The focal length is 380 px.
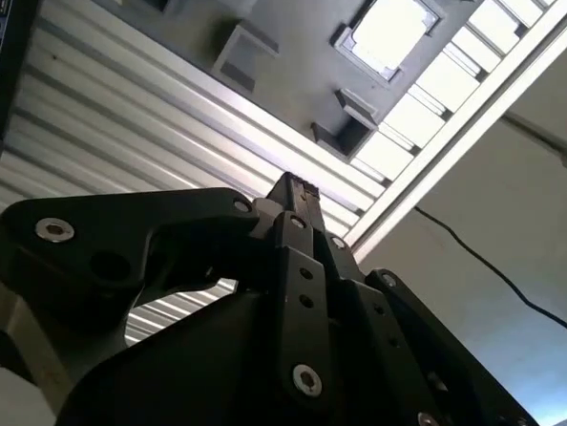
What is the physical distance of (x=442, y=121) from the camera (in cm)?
32.9

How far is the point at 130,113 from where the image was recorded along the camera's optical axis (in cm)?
31.8

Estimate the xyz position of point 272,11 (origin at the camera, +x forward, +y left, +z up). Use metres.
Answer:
(0.274, 0.008, 0.148)

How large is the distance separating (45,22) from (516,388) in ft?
7.936

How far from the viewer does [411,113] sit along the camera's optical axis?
0.324 meters

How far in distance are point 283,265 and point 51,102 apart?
0.313 meters

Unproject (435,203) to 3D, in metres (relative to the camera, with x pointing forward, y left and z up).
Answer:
(1.326, -0.535, 0.032)

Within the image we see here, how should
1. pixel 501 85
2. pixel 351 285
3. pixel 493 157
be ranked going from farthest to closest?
pixel 493 157
pixel 501 85
pixel 351 285

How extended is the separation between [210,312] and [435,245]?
58.29 inches

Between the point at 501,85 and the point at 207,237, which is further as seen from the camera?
the point at 501,85

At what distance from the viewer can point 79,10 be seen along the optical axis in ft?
0.904

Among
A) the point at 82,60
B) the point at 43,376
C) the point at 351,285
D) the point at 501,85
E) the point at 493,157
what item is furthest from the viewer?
the point at 493,157

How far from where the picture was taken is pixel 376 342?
0.080 meters

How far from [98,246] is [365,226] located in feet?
1.101

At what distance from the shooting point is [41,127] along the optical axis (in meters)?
0.323

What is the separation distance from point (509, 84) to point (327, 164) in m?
0.165

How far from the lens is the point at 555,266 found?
149.9 cm

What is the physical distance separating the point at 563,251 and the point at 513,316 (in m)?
0.371

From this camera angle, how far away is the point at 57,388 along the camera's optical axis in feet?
0.204

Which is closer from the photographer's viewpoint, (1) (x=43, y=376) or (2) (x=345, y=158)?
(1) (x=43, y=376)

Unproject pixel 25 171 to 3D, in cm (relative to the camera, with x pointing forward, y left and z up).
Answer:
(34.4, 23.9, 3.8)

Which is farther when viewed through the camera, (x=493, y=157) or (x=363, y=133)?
(x=493, y=157)

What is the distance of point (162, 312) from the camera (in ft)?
1.453
